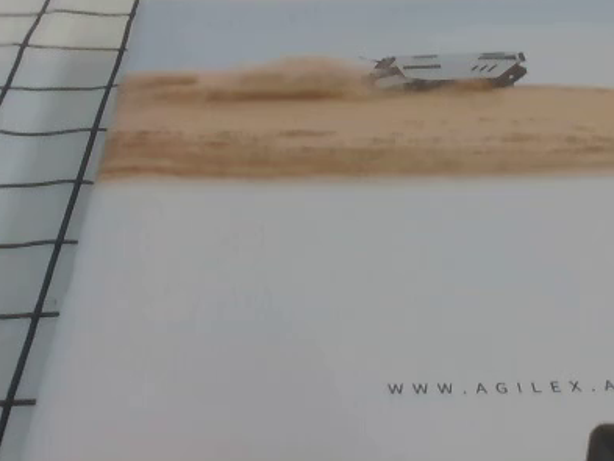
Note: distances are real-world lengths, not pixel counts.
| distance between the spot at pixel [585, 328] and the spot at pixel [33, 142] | 27 cm |
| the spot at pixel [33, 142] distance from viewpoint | 41 cm |
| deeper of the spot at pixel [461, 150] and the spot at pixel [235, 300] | the spot at pixel [461, 150] |
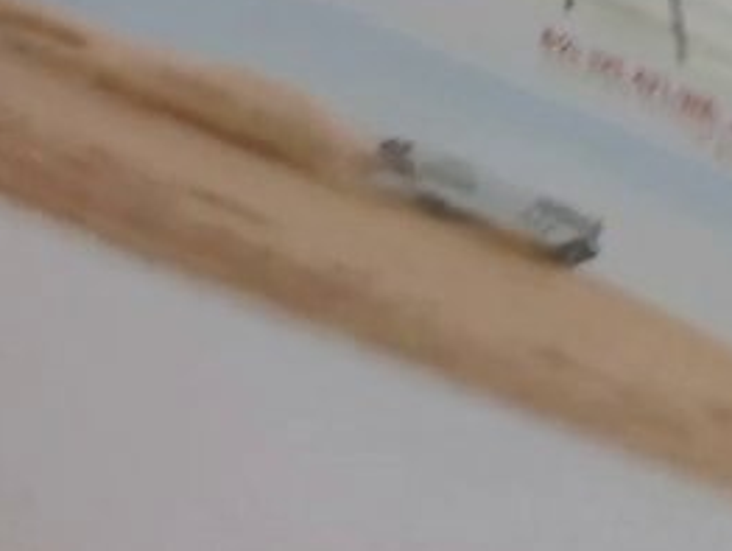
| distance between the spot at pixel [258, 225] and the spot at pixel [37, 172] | 4 cm |
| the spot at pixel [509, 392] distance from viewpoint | 30 cm |
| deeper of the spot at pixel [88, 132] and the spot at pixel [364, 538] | the spot at pixel [88, 132] |
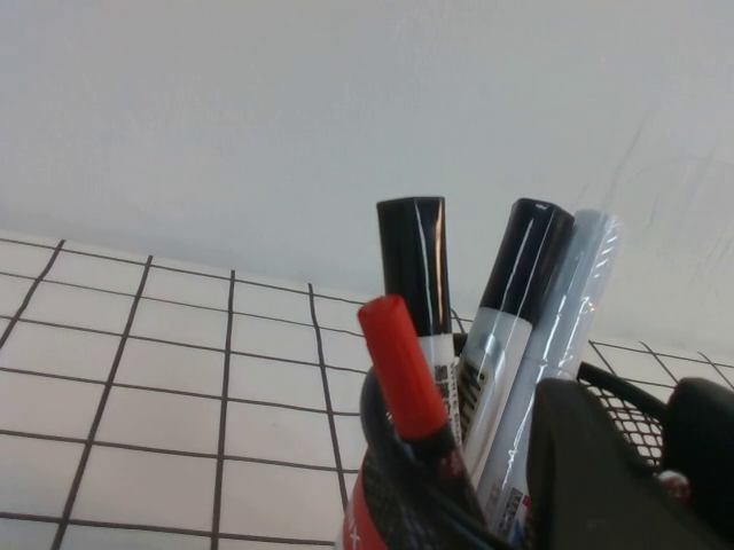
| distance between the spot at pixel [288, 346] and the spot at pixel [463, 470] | 24 cm |
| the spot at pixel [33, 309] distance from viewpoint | 34 cm |
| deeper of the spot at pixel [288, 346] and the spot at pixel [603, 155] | the spot at pixel [603, 155] |
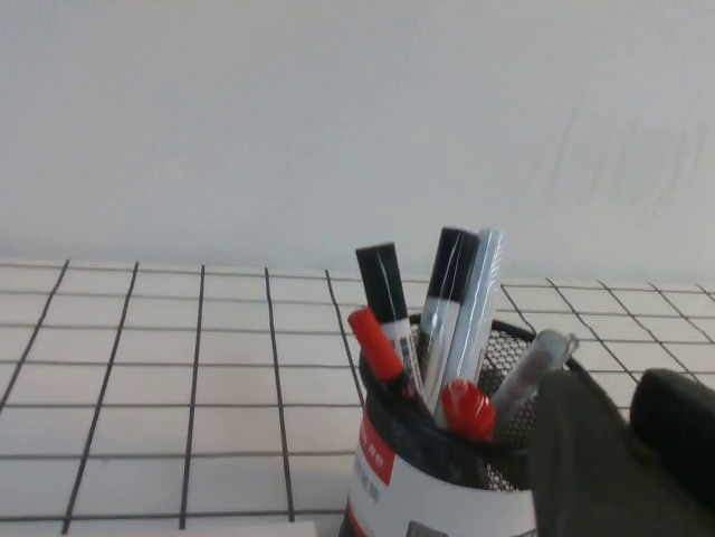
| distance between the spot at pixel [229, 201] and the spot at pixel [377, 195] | 11 cm |
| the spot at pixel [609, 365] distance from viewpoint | 48 cm |
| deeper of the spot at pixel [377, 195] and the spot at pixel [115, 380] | the spot at pixel [377, 195] |
